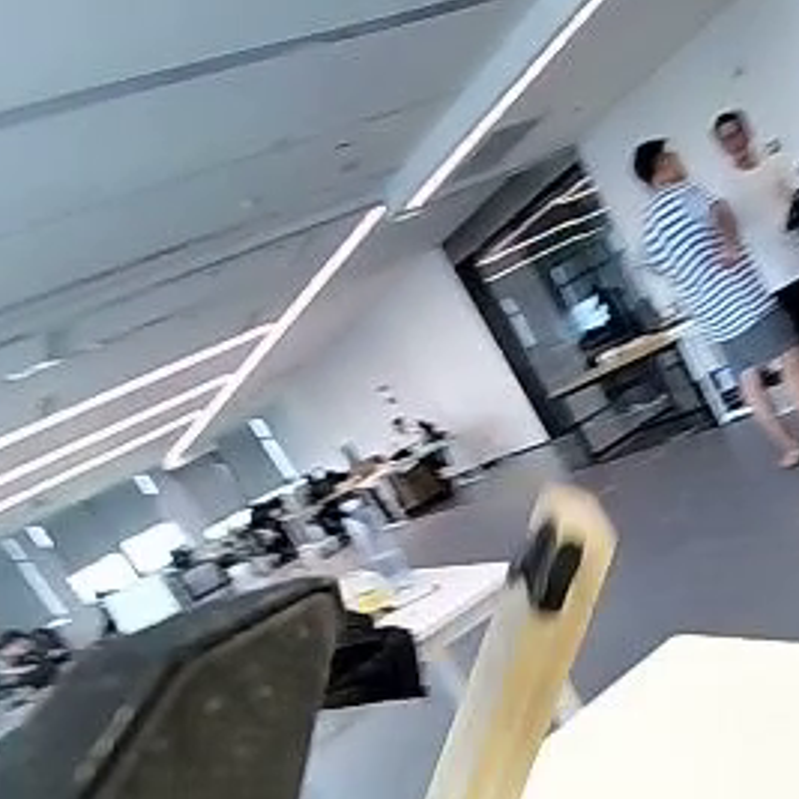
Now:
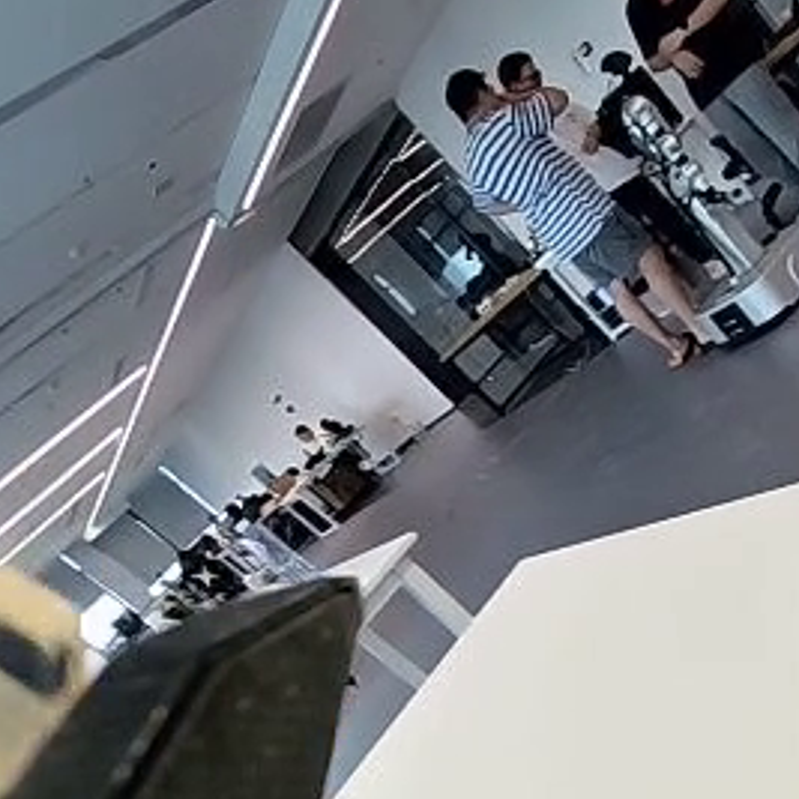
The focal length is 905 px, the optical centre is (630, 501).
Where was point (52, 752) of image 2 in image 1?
on the gripper
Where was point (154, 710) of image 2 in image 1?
on the gripper
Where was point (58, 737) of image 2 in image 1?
on the gripper
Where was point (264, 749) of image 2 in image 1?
on the gripper
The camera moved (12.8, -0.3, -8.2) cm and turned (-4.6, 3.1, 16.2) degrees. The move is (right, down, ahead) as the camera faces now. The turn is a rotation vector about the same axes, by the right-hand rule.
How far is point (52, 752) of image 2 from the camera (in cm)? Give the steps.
In image 1: it moves with the camera, so can't triangulate
Estimated depth ≈ 6.5 cm
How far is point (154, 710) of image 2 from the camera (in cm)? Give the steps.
In image 1: it moves with the camera, so can't triangulate
Estimated depth ≈ 6.7 cm
